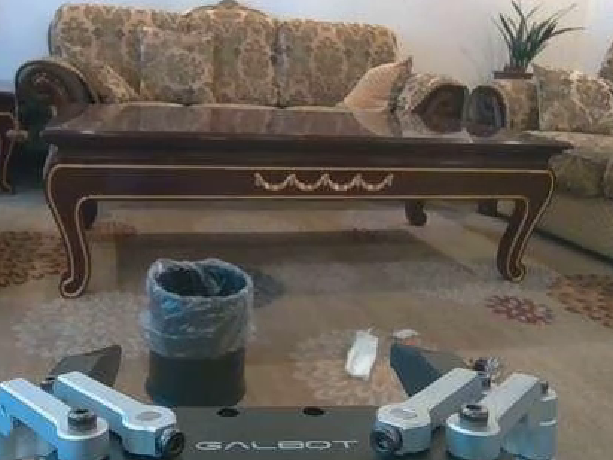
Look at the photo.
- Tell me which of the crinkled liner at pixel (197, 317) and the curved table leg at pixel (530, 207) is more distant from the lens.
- Probably the curved table leg.
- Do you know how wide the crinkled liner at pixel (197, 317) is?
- I'd put it at 0.22 m.
